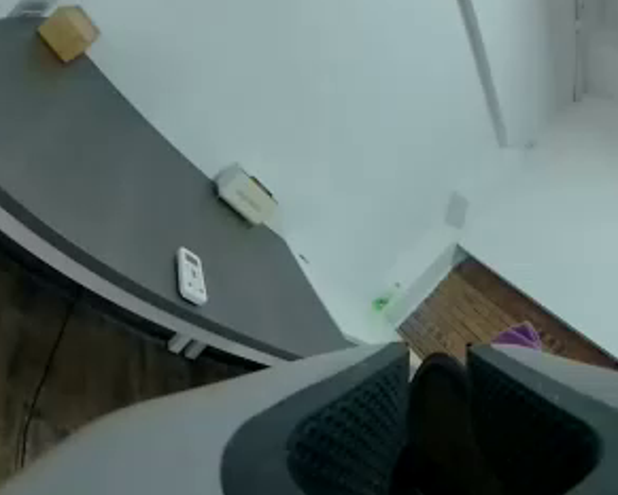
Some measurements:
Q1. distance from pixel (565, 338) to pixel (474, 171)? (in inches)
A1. Roughly 45.2 in.

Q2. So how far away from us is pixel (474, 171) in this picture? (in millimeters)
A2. Roughly 1775 mm.

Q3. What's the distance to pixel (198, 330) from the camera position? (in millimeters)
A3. Roughly 578 mm.

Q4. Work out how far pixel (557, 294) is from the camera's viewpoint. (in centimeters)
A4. Roughly 134.0 cm.

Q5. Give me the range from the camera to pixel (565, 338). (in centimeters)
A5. Roughly 128.1 cm.

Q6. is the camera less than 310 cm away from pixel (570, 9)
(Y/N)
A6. Y.

